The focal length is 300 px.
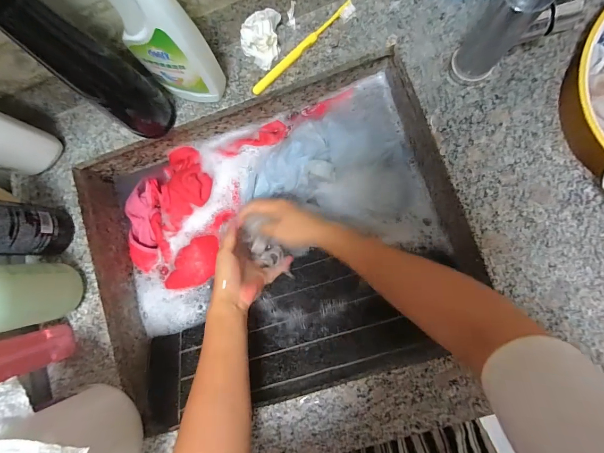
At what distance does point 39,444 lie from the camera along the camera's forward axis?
0.794 feet

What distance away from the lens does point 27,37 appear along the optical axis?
0.821 feet

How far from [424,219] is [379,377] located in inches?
9.35

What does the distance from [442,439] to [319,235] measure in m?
0.340

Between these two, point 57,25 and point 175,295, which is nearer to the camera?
point 57,25

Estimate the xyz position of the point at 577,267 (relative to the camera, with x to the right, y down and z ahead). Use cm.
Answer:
(31.7, 4.7, 36.7)

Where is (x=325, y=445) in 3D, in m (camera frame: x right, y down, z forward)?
(0.027, 0.266, 0.367)

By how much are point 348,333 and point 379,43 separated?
1.306 ft

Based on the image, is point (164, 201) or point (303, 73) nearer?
point (303, 73)

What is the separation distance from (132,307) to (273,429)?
0.285 m

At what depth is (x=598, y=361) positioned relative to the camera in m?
0.360

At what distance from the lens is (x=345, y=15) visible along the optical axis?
1.346ft

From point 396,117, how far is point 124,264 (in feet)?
1.659

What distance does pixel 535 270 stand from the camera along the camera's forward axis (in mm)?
371

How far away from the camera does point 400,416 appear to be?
0.366 metres

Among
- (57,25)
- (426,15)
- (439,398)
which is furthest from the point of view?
(426,15)

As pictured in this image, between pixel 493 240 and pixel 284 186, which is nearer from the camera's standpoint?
pixel 493 240

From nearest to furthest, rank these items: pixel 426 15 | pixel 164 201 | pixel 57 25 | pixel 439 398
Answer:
pixel 57 25 < pixel 439 398 < pixel 426 15 < pixel 164 201

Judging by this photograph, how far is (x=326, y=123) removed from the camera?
494 millimetres

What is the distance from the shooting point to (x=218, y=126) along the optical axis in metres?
0.475

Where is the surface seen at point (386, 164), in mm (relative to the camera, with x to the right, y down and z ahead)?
(131, -98, 482)

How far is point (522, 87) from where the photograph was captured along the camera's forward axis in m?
0.391

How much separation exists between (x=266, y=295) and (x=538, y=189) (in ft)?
1.284
